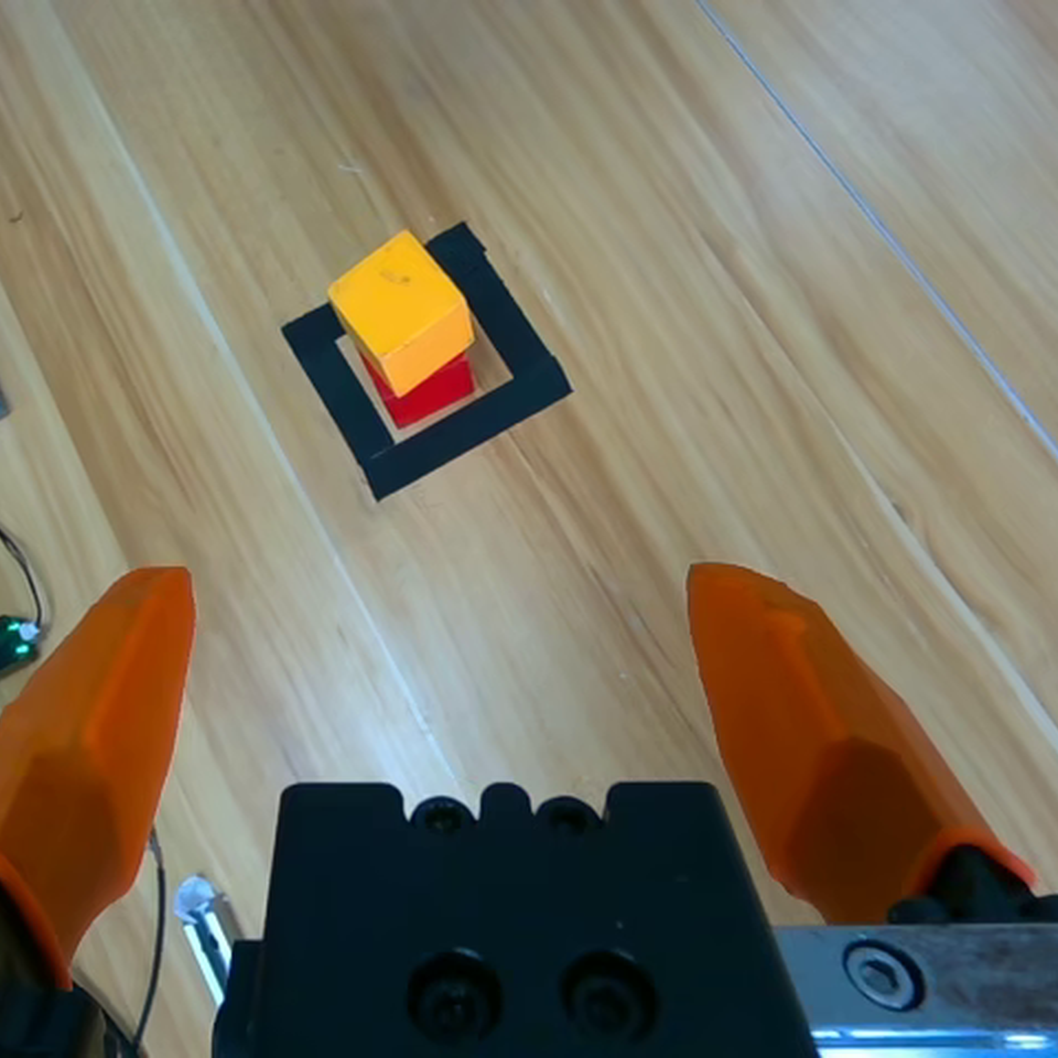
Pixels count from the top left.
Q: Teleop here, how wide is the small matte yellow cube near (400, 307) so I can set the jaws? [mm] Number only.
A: 41
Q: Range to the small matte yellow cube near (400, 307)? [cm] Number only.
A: 32.6
